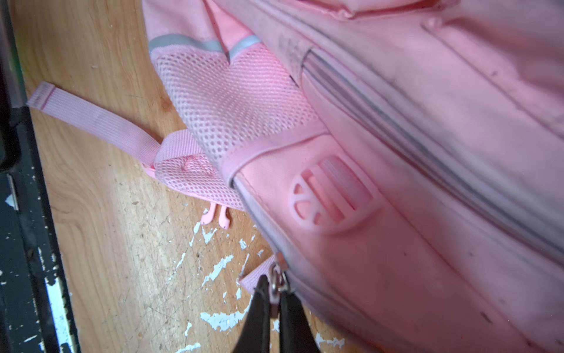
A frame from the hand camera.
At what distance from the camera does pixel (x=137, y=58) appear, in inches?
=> About 8.3 inches from the camera.
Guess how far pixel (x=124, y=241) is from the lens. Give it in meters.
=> 0.187 meters, roughly.
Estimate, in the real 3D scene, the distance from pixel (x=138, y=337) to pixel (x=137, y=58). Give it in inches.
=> It's about 10.1 inches.
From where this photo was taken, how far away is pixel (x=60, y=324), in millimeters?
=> That's 171 millimeters.
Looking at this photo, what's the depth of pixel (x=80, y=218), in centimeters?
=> It's 18.2 centimeters away.
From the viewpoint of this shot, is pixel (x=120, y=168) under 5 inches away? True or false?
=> False.
